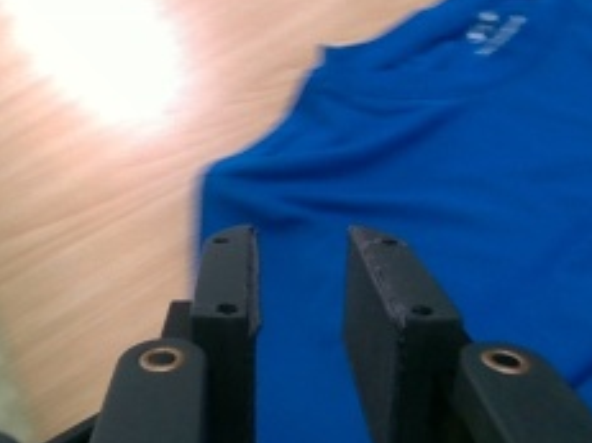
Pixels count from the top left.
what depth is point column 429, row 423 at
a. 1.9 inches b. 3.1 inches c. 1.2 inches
b
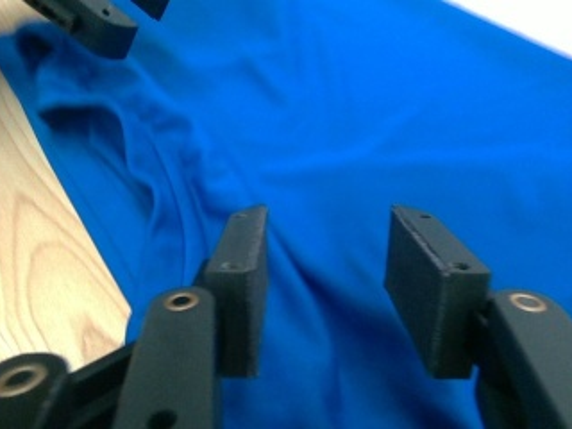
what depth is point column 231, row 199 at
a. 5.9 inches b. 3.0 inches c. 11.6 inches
a
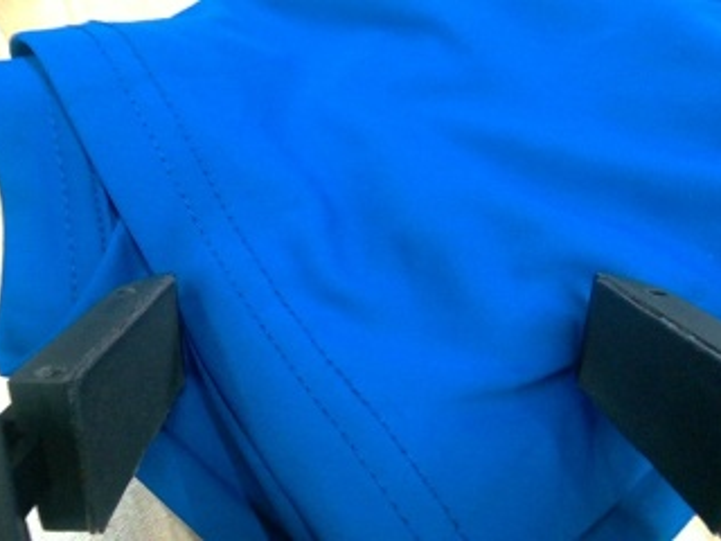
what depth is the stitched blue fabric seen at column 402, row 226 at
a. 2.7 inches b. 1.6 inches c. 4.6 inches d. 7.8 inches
c
